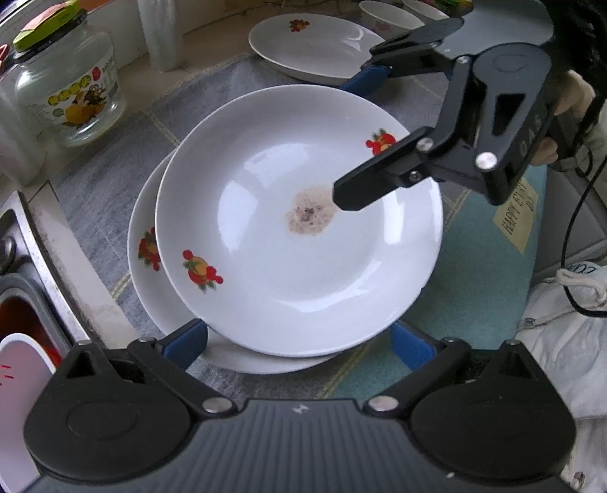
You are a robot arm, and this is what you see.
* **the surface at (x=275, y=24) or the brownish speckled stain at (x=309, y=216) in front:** The brownish speckled stain at (x=309, y=216)
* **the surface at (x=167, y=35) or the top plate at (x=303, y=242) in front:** The top plate at (x=303, y=242)
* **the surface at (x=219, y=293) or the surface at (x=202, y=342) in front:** The surface at (x=202, y=342)
